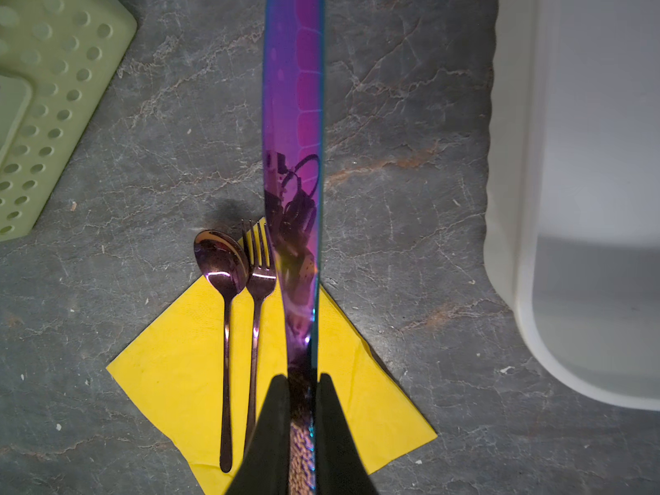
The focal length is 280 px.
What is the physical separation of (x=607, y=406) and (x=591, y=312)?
2.54 inches

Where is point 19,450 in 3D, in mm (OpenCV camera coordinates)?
(-341, 210, 278)

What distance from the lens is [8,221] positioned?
184 millimetres

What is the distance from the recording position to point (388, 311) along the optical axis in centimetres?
20.0

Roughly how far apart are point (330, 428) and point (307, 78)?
0.263ft

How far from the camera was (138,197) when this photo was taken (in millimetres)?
198

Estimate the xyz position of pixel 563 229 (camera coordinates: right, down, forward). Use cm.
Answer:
(13.4, -1.0, 17.4)

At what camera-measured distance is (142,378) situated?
0.764 feet

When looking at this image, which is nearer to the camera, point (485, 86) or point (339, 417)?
point (339, 417)

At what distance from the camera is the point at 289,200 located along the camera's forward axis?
0.240 ft

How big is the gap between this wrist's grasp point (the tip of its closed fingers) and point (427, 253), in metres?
0.126

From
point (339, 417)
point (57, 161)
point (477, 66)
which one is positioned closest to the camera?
point (339, 417)

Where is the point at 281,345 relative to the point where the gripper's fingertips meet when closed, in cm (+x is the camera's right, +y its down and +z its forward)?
(-2.8, 2.3, 11.6)

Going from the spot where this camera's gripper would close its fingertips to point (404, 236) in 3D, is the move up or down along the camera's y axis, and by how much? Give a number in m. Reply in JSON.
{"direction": "up", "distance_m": 0.054}

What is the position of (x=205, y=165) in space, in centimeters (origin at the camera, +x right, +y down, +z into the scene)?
(-8.9, -5.5, 18.8)

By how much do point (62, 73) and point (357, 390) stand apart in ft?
0.898

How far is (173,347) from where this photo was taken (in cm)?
22.3

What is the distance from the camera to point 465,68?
162 mm

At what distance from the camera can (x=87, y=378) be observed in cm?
24.5

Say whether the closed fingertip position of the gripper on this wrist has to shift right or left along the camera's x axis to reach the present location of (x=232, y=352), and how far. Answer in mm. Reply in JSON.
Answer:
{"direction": "left", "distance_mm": 69}

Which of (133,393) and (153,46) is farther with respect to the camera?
(133,393)

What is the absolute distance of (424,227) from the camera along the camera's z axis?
18.5 cm

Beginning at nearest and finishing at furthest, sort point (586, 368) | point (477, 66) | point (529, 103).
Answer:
point (529, 103)
point (586, 368)
point (477, 66)

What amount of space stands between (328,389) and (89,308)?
254mm

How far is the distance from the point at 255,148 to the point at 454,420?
9.07 inches

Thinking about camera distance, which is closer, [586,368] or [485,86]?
[586,368]

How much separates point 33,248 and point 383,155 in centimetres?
30.1
